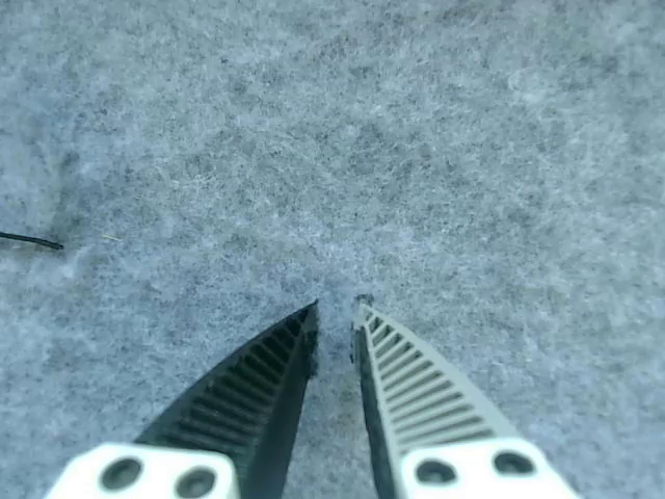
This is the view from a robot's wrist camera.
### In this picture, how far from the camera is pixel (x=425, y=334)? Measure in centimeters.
That's 13.1 cm.

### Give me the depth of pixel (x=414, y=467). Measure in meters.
Estimated at 0.073 m.

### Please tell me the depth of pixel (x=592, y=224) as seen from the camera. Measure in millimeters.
I'd say 127 mm.

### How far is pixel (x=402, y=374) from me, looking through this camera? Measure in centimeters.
Pixel (x=402, y=374) sits about 10.1 cm away.

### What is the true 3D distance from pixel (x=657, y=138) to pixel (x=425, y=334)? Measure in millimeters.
My estimate is 82 mm.

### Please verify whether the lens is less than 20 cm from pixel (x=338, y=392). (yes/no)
yes

